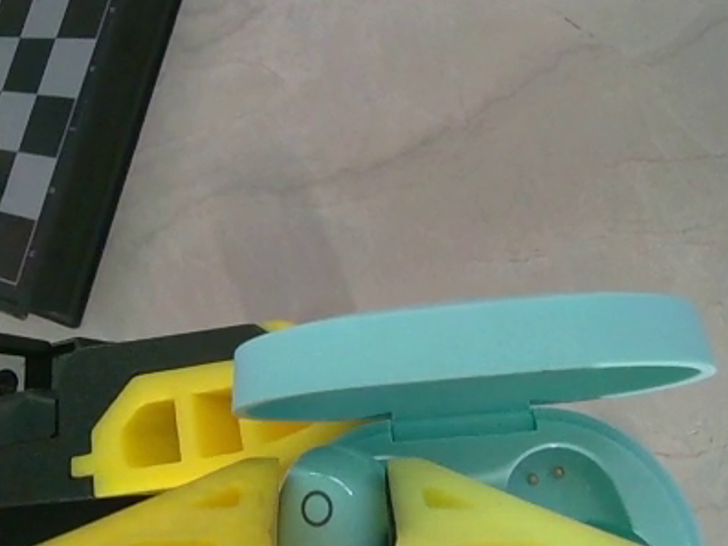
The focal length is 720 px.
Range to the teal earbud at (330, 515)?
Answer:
9 centimetres.
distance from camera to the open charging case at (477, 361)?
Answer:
8 centimetres.
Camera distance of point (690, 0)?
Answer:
32 centimetres.
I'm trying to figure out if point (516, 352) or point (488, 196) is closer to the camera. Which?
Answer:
Point (516, 352).
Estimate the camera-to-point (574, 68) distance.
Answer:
33 centimetres.
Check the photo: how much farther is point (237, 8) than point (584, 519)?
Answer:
34 centimetres.
